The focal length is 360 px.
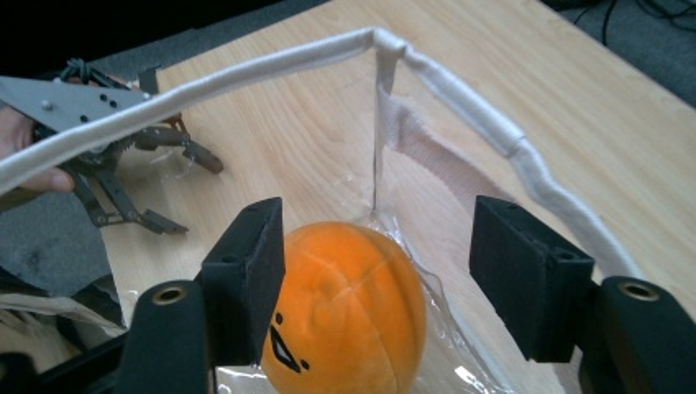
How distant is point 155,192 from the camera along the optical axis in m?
0.365

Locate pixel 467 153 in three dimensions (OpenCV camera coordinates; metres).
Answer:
(0.125, -0.045, 0.372)

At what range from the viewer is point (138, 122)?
0.468 feet

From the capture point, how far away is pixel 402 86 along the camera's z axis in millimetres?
421

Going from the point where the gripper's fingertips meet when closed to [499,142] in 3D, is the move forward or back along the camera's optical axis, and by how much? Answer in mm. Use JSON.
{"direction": "forward", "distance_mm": 18}

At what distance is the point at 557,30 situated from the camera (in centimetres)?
45.0

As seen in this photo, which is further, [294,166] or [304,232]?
[294,166]

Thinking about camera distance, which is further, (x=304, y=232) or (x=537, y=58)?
(x=537, y=58)

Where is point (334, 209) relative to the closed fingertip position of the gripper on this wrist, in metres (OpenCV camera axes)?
(-0.022, 0.006, 0.234)

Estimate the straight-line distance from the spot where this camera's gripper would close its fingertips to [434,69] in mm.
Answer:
69

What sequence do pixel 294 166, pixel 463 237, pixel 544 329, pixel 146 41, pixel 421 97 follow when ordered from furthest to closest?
pixel 146 41, pixel 421 97, pixel 294 166, pixel 463 237, pixel 544 329

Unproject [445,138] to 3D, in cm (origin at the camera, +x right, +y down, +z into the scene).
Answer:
(10.5, -6.2, 38.2)

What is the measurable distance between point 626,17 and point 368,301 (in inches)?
70.67

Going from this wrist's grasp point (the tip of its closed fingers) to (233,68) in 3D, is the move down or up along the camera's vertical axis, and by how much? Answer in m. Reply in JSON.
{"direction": "up", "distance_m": 0.059}

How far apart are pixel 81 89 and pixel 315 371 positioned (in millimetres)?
243

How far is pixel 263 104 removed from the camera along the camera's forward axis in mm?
415

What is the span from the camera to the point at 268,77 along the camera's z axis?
15.2 centimetres

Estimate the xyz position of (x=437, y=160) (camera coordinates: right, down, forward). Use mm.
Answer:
(46, -19, 182)

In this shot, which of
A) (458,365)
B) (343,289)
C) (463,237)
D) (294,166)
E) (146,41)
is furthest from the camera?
(146,41)

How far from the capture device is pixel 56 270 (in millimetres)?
985

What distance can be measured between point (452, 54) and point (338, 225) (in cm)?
32.6

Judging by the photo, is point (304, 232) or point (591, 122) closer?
point (304, 232)

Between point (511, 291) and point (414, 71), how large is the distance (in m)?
0.101

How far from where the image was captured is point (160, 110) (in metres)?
0.143

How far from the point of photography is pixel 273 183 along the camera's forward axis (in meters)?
0.363

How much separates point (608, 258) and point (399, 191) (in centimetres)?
26.0

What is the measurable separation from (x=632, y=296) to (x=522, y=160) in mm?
71
